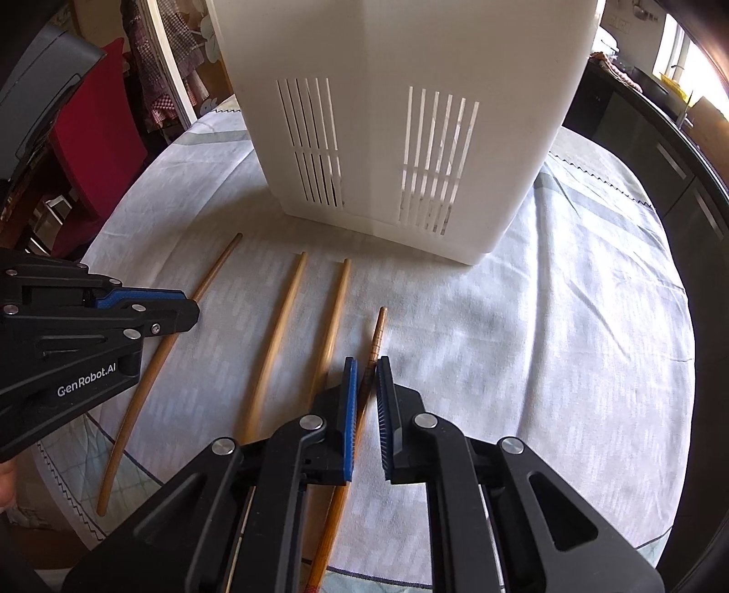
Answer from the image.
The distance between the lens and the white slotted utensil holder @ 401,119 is 86 mm.
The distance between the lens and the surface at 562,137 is 233 mm.
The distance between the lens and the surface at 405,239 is 155 mm.
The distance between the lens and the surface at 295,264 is 158 mm.
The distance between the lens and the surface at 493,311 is 141 mm.
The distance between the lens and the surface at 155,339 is 141 mm.
